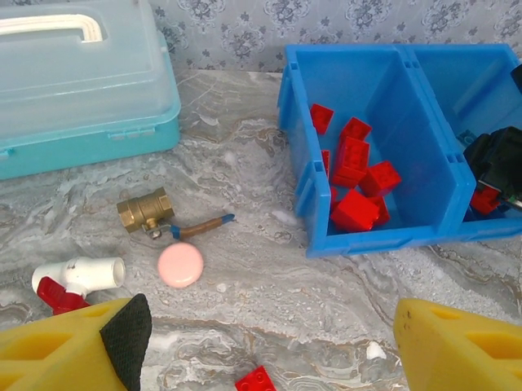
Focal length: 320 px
Question: From the camera's view, if a tape measure were pulled out from the white handle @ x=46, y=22 to reach the gripper, which way would it extend, left or right? Return JSON.
Answer: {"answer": "right"}

Question: If this photo were rotated 90 degrees clockwise, would the small red studded plastic brick @ x=381, y=179 be below or above the white handle? Return JSON.
Answer: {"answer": "below"}

Question: Reading across the image the way English is read, which one comes later, the small red studded plastic brick @ x=381, y=179 or the brass valve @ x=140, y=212? Return JSON.
Answer: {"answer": "the small red studded plastic brick"}

Question: Of the two sideways gaps around the brass valve, is the gap to the left border the smaller one? Return JSON.
Answer: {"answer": "yes"}

Question: Suppose two copies of the round pink disc slid sideways at the same speed in opposite directions. Which way, left or right, is the one that exits the photo first going? Return JSON.
Answer: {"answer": "left"}

Question: Would an arrow drawn from the gripper pointing toward the round pink disc aim to the right or left? Return JSON.
Answer: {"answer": "left"}

